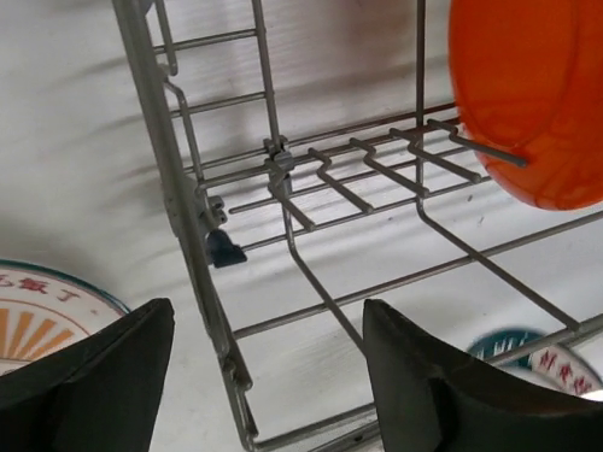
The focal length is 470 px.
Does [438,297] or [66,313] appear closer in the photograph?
[66,313]

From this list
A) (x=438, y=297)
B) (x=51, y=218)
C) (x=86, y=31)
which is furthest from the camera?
(x=438, y=297)

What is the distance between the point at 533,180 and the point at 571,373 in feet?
0.715

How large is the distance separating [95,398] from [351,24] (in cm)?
25.2

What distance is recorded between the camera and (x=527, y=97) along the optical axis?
0.199 meters

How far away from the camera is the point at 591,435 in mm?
43

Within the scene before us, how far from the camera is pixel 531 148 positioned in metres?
0.204

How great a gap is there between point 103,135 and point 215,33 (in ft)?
0.265

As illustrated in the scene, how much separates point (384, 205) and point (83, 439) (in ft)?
0.936

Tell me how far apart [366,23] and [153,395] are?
24.0cm

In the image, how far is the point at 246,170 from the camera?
28.7 centimetres

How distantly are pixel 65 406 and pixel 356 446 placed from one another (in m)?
0.442

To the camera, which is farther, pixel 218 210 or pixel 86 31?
pixel 218 210

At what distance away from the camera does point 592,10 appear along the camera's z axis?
164 millimetres

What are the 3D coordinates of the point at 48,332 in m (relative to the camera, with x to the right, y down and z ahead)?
(-0.151, 0.063, 0.271)

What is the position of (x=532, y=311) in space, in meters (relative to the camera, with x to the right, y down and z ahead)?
(0.229, 0.085, 0.470)

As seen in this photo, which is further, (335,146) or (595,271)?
(595,271)

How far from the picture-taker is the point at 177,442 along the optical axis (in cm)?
36.6

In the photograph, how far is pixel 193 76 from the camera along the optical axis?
257mm

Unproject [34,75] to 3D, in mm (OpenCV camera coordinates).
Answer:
(-131, -74, 229)

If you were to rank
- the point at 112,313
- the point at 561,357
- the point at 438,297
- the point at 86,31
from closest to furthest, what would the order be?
the point at 86,31
the point at 112,313
the point at 561,357
the point at 438,297

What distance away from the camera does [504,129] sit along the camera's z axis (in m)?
0.218

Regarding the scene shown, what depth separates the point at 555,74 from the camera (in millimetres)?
182
